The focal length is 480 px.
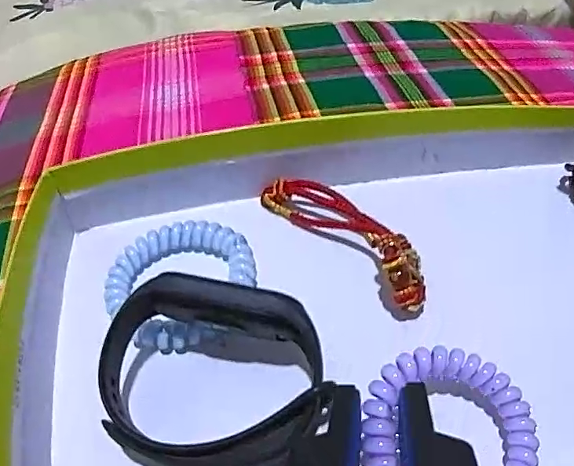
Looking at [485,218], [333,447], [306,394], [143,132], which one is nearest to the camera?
[333,447]

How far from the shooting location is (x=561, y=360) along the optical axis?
0.14m

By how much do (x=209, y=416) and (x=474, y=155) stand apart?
0.15m

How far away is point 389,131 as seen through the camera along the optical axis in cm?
18.9

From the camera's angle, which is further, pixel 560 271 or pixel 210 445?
pixel 560 271

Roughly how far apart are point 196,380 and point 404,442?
0.07m

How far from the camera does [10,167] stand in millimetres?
227

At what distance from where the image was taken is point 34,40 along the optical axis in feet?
1.80

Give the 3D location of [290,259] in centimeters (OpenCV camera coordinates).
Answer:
(0.1, 0.9, 17.5)

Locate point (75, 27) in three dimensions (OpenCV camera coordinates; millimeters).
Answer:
(-292, -275, 562)

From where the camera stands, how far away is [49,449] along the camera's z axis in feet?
0.42

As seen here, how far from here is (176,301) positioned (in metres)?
0.13

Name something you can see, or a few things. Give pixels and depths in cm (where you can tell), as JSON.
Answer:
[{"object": "green-rimmed white tray", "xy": [22, 332], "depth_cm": 13.6}, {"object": "lilac coil bracelet", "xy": [484, 387]}]

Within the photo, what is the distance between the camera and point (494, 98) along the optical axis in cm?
25.4

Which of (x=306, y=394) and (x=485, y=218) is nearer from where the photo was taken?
(x=306, y=394)

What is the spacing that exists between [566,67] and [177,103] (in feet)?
0.86

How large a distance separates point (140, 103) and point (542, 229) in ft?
0.71

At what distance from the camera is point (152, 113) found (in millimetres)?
252
